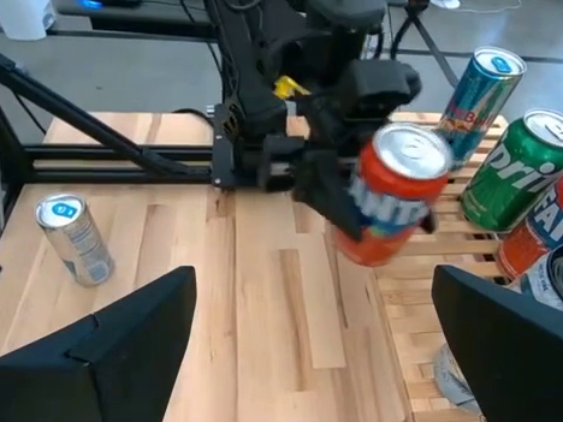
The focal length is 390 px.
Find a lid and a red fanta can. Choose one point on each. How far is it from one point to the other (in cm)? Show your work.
Lid: pixel (412, 150), depth ≈ 27.3 cm
Red fanta can: pixel (398, 180), depth ≈ 26.4 cm
Offset in the image plane ≈ 2.5 cm
Depth offset = 27.3 − 26.4 = 0.9 cm
Straight-line distance = √(offset in the image plane² + depth offset²) = √(2.5² + 0.9²) = 2.7 cm
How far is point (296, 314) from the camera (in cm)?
51.9
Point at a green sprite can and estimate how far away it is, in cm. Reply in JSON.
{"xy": [534, 154], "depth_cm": 33.8}
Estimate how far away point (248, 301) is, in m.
0.523
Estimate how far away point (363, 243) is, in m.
0.318
